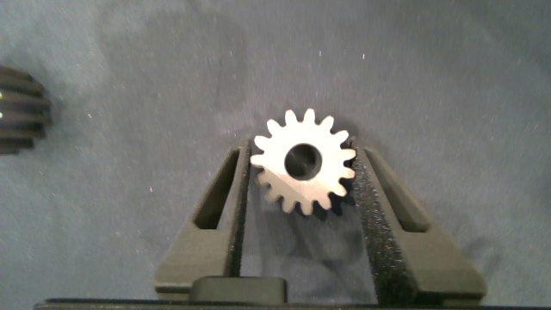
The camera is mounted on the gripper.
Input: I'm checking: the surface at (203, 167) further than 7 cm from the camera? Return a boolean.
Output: true
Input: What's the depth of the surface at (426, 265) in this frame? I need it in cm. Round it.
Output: Around 7 cm.
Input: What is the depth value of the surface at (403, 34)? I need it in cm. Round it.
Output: Its depth is about 13 cm.
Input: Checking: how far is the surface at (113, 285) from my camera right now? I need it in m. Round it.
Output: Somewhere near 0.14 m.
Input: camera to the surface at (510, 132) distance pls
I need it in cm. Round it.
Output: Depth: 14 cm.
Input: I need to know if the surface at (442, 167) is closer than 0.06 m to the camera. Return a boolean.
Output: false
